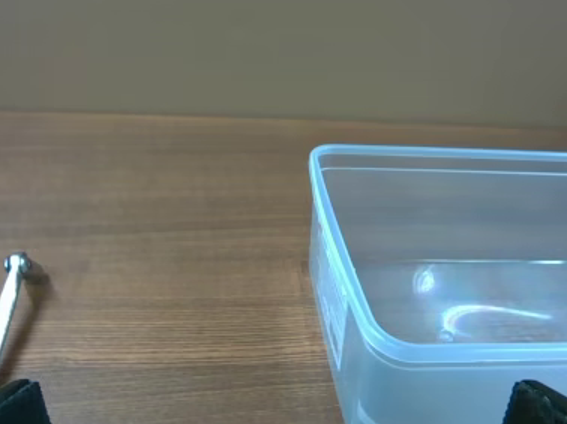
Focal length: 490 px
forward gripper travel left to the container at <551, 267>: 28.0 cm
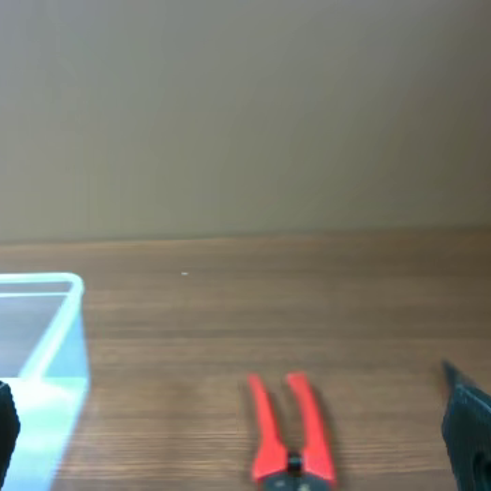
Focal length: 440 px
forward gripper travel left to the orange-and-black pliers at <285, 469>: 12.0 cm
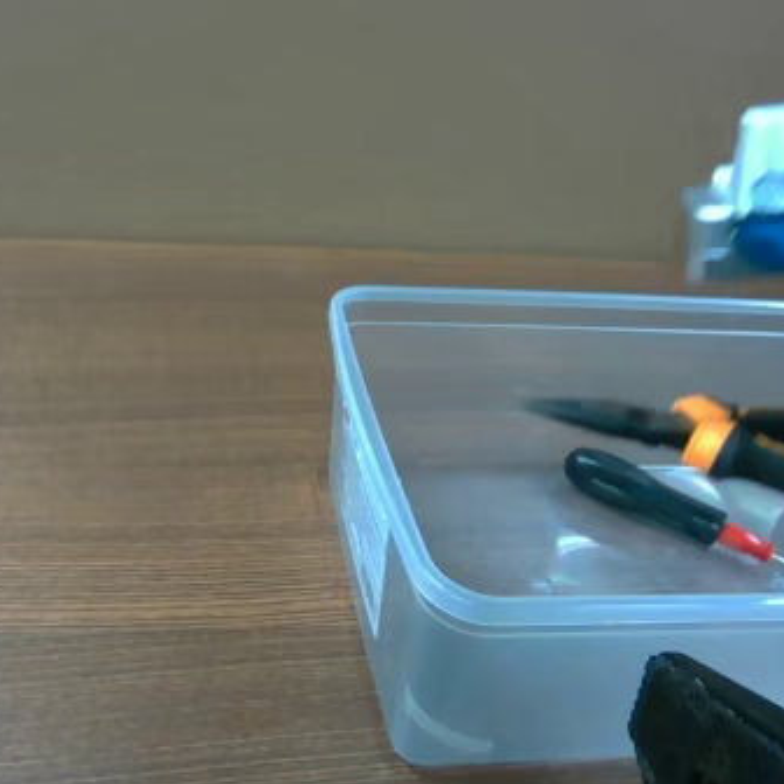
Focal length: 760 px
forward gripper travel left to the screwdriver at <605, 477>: 25.2 cm
